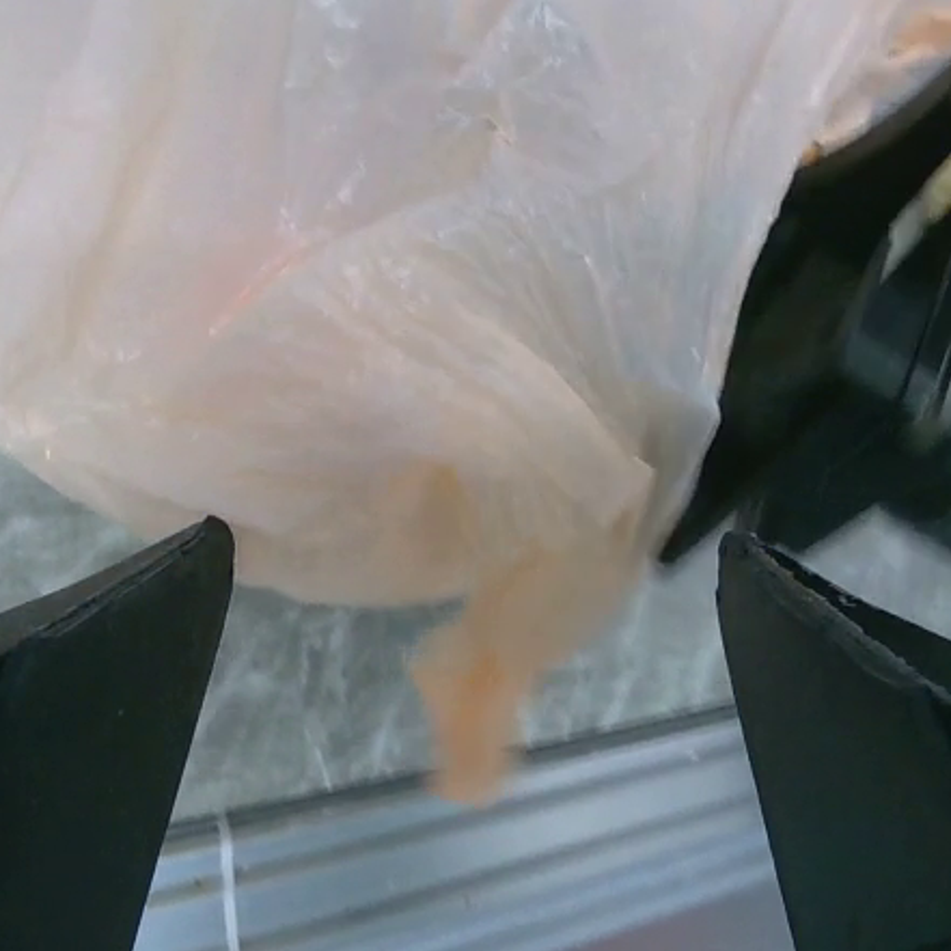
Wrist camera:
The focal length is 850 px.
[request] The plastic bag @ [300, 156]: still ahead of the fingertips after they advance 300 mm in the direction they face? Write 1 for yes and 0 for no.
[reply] 0
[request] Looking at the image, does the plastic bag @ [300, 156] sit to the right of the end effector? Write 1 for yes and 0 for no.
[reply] 0
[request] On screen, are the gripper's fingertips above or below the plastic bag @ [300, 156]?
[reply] below
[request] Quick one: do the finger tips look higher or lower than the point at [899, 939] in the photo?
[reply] higher
